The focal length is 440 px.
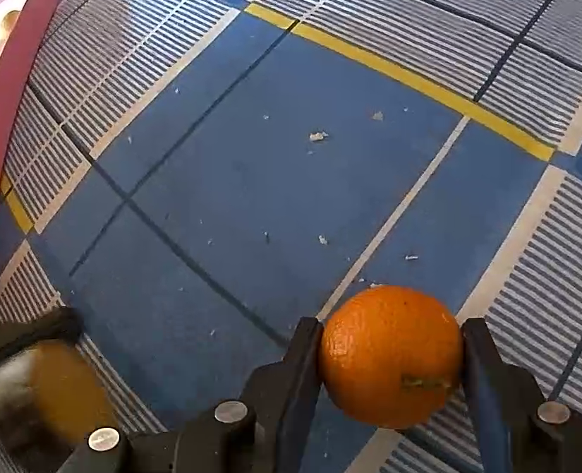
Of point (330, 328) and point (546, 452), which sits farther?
point (330, 328)

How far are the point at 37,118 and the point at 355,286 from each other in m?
0.21

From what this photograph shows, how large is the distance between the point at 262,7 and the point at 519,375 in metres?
0.20

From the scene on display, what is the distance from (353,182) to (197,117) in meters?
0.08

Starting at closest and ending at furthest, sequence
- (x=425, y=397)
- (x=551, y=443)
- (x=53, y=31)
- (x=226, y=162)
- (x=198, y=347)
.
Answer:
(x=551, y=443)
(x=425, y=397)
(x=198, y=347)
(x=226, y=162)
(x=53, y=31)

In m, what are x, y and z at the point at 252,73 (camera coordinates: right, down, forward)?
(-0.020, -0.072, 0.184)

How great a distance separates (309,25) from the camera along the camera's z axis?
0.18 m

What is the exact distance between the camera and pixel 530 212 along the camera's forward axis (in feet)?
0.42

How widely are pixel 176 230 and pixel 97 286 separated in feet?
0.14

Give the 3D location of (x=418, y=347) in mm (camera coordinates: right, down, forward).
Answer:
(29, 26, 96)

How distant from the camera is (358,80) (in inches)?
6.58

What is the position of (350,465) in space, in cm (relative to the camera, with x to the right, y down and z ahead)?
(1.5, 7.0, 11.9)

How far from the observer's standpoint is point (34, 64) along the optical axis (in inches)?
9.48

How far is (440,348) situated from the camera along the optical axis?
96mm

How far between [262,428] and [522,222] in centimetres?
10.6

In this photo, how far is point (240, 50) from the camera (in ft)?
0.63

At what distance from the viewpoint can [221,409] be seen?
0.269ft

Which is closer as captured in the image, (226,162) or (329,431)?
(329,431)

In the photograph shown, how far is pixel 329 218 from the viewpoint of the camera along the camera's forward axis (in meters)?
0.15

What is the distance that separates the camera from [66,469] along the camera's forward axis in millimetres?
64

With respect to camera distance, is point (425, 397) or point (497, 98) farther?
point (497, 98)

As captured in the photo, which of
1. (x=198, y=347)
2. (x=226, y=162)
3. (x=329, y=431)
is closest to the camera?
(x=329, y=431)

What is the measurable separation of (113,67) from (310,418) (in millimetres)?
205
